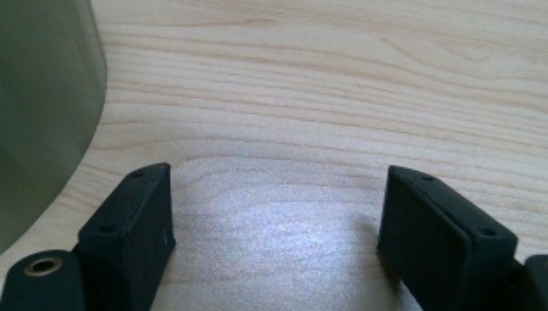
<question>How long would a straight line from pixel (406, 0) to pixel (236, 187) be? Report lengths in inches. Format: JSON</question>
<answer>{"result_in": 5}</answer>
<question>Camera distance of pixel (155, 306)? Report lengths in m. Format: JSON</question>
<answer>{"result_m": 0.10}</answer>
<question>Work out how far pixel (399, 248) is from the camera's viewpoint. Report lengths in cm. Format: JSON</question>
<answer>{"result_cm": 9}</answer>
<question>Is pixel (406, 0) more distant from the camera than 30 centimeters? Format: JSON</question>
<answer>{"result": false}</answer>
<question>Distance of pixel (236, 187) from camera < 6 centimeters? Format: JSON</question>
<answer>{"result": false}</answer>
